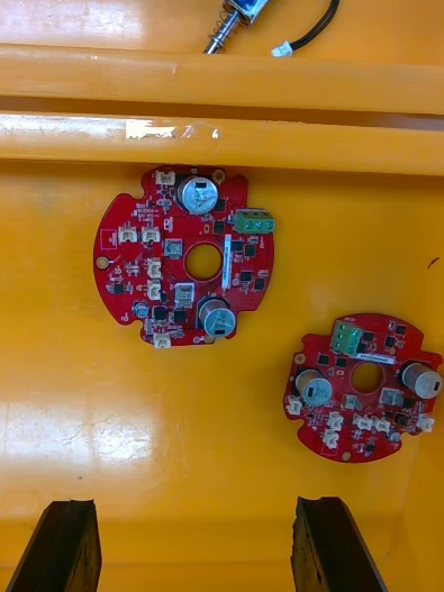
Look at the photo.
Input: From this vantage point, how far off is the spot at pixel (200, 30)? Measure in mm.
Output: 196
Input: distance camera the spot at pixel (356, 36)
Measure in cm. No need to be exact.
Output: 20
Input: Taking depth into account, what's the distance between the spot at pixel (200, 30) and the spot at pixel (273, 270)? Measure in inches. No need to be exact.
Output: 5
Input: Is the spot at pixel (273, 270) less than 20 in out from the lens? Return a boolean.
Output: true
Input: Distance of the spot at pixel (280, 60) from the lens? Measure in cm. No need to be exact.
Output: 14
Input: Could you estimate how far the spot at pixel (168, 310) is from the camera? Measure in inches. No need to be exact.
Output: 9
